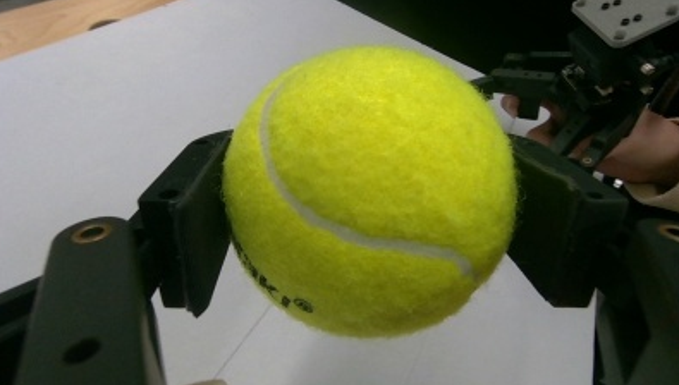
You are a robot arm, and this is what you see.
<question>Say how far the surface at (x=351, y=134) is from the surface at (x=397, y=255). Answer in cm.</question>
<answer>2.5 centimetres</answer>
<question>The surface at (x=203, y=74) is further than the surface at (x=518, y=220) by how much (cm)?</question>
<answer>24.9 centimetres</answer>
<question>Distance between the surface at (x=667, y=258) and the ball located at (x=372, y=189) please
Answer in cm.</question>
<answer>5.2 centimetres</answer>
